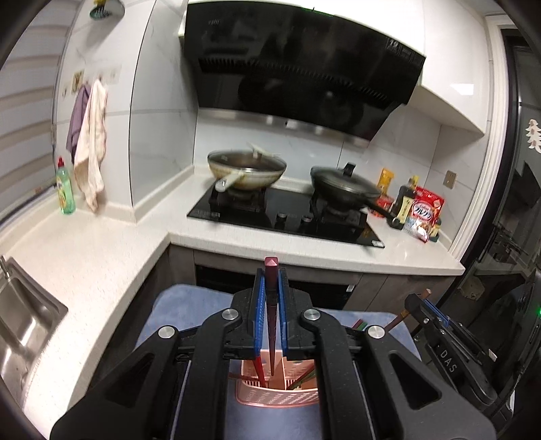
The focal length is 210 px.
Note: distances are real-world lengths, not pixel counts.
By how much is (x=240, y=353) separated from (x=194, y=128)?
3.717 feet

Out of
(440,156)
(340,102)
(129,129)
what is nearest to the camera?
(129,129)

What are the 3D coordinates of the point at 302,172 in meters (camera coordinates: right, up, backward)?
(0.168, 0.257, -1.113)

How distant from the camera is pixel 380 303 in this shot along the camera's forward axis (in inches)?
30.31

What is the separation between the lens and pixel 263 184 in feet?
2.509

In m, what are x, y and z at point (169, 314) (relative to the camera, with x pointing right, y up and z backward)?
(-0.238, -0.220, -0.407)

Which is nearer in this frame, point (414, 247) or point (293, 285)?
point (293, 285)

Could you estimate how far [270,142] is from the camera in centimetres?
103.7

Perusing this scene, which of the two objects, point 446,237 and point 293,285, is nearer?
point 293,285

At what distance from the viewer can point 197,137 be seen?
1022 mm

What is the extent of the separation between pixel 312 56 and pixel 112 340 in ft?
3.276

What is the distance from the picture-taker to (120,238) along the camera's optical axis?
1.664ft

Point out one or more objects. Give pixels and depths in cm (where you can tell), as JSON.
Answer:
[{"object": "lidded black pan", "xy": [344, 186], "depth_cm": 73.3}, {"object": "wok", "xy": [247, 169], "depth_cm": 70.7}, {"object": "dark red chopstick", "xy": [271, 304]}, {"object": "white L-shaped counter", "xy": [102, 243], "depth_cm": 46.3}, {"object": "green dish soap bottle", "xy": [65, 189]}, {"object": "blue mat", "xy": [190, 304], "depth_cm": 45.0}]

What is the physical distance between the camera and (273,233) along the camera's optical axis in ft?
2.321

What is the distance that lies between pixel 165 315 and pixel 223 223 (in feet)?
1.231

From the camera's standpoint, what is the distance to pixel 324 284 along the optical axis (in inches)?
27.84

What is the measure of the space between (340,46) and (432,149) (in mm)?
957

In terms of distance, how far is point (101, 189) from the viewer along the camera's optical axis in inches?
19.09
